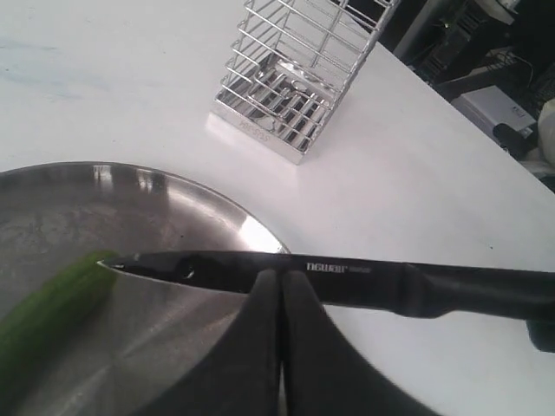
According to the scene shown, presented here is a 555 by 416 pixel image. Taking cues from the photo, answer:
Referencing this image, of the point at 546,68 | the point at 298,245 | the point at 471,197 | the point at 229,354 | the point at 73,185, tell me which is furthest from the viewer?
the point at 546,68

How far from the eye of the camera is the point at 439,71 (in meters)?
2.341

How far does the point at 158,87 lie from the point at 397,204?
0.825 ft

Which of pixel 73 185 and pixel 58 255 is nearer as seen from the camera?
pixel 58 255

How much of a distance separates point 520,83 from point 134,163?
10.073ft

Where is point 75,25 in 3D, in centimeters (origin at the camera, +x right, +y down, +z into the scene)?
(-18.9, -15.4, 40.5)

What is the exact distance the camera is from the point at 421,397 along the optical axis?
0.279 metres

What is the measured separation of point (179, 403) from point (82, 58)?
1.255 feet

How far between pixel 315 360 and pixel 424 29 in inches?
98.97

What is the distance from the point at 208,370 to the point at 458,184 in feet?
1.544

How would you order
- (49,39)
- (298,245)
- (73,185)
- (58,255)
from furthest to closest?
(49,39), (298,245), (73,185), (58,255)

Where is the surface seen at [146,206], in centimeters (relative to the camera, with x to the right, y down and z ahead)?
(-8.9, 1.2, 29.4)

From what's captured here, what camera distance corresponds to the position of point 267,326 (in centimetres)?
8.6

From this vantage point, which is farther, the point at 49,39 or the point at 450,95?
the point at 450,95

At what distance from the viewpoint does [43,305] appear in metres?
0.213

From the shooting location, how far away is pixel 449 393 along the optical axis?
0.289m

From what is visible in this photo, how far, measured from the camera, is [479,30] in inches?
85.22

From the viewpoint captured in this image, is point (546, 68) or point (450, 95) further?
point (546, 68)

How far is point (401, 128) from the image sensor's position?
0.524 meters

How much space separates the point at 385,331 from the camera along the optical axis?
304 millimetres

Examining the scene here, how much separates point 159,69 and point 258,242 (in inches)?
8.24

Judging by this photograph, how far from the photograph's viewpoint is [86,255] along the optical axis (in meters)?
0.254

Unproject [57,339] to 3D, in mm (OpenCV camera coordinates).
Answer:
(-104, 72, 205)
